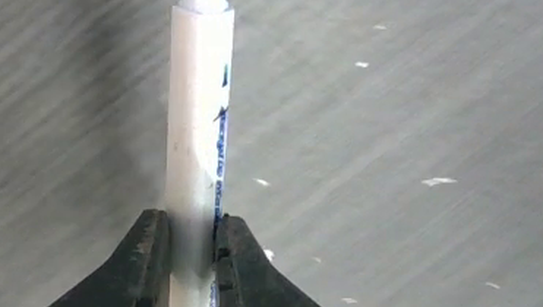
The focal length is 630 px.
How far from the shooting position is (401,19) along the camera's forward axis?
18.8 cm

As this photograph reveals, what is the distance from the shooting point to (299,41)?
17.8 centimetres

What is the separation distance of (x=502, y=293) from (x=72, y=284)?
0.507ft

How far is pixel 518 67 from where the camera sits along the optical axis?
20.9cm

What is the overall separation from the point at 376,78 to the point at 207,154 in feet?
0.250

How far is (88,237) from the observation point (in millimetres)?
174

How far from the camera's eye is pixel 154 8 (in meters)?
0.160

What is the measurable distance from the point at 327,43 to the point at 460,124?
0.056 meters

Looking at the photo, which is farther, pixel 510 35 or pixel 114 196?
pixel 510 35

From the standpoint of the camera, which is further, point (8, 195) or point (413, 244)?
point (413, 244)

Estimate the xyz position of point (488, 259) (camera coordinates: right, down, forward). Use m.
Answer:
(0.075, 0.037, 0.232)

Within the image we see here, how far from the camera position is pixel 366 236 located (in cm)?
20.9

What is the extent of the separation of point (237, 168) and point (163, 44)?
43 millimetres

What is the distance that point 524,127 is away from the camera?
218mm

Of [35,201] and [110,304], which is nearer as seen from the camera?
[110,304]

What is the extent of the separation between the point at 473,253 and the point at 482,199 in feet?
0.067

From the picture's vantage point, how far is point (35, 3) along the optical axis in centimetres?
14.9

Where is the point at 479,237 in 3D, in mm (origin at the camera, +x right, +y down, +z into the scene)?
(71, 29, 227)

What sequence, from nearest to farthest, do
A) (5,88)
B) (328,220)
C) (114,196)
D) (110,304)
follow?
(110,304) < (5,88) < (114,196) < (328,220)

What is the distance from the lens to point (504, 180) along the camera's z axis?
0.730 feet

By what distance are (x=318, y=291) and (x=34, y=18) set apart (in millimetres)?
123

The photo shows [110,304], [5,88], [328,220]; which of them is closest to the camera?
[110,304]

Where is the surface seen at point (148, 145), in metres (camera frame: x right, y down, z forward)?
(-0.034, -0.002, 0.171)
